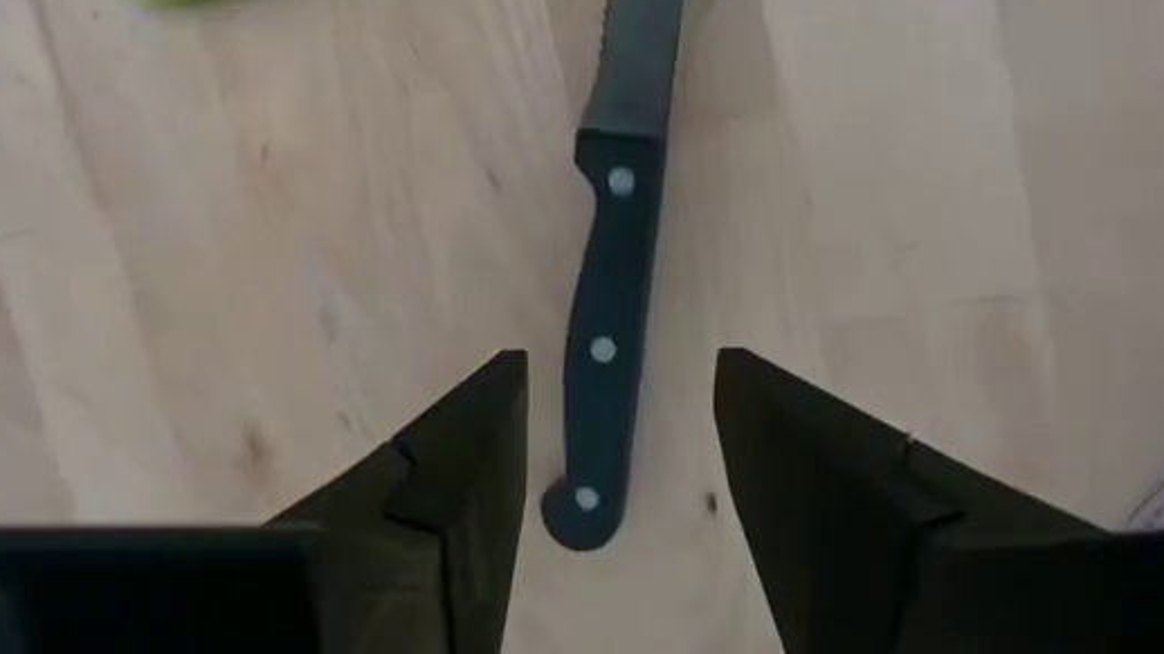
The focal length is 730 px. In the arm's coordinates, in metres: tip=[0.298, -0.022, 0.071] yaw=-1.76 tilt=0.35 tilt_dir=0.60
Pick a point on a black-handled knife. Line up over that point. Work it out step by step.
Black-handled knife: pixel (628, 106)
Where the gripper would land: (668, 300)
Offset right in the image ≈ -0.008 m
Offset up in the image ≈ 0.044 m
Image right, in the arm's axes = (cos(yaw), sin(yaw)) = (cos(-1.76), sin(-1.76)) = (-0.188, -0.982)
Image up, in the arm's axes = (-sin(yaw), cos(yaw)) = (0.982, -0.188)
Move = offset right * image right + offset up * image up = -0.008 * (-0.188, -0.982) + 0.044 * (0.982, -0.188) = (0.045, 0.000) m
Goal = tip + move = (0.298, -0.022) + (0.045, 0.000) = (0.343, -0.022) m
Length of the move = sqrt(0.045^2 + 0.000^2) = 0.045 m
Lined up to begin with (within 0.02 m)? 0.045 >= 0.02, so no
